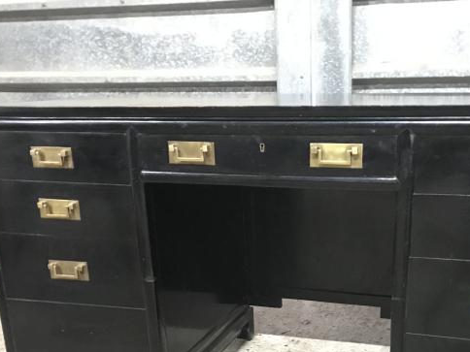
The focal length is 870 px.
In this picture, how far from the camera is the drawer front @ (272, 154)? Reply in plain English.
Depth: 6.0 feet.
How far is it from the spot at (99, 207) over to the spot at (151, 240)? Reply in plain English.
I get 0.5 feet.
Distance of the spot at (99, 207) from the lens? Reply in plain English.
Approximately 6.5 feet.
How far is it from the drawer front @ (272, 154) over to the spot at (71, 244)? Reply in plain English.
roughly 1.8 feet
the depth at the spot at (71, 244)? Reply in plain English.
I'd say 6.7 feet.
